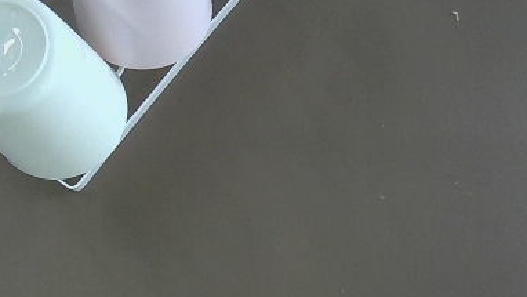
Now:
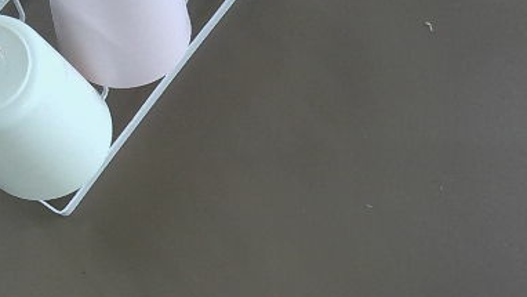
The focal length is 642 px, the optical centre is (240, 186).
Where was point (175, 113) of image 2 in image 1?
[192, 93]
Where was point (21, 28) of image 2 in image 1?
[40, 10]
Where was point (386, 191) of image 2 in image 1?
[401, 183]
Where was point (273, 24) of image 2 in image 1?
[296, 5]
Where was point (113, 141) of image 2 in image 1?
[127, 119]
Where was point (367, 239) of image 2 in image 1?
[378, 231]
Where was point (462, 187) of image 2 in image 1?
[478, 183]
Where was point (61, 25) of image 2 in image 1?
[79, 3]
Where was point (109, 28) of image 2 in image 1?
[129, 10]
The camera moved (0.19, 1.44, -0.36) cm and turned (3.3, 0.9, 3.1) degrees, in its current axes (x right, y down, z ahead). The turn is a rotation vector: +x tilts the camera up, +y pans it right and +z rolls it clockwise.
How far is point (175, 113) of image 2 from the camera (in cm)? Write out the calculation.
Same point in image 1: (192, 93)
Lens distortion: small
Without the rotation = (192, 93) rotated by (-3.3, -0.9, -3.1) degrees = (178, 133)
Disparity in y = 133 − 113 = 20 px
Pixels from centre = 133 − 186 = -53 px
Depth = (focal length × move down − pixels from centre × move ahead) ÷ disparity = (642 × 1.44 − (-53) × (-0.36)) ÷ 20 = (924.48 − 19.08) ÷ 20 = 905.4 ÷ 20 = 45.3 cm
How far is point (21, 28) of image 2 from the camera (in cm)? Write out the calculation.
Same point in image 1: (40, 10)
Lens distortion: small
Without the rotation = (40, 10) rotated by (-3.3, -0.9, -3.1) degrees = (23, 60)
Disparity in y = 60 − 28 = 32 px
Pixels from centre = 60 − 186 = -126 px
Depth = (focal length × move down − pixels from centre × move ahead) ÷ disparity = (642 × 1.44 − (-126) × (-0.36)) ÷ 32 = (924.48 − 45.36) ÷ 32 = 879.12 ÷ 32 = 27.5 cm
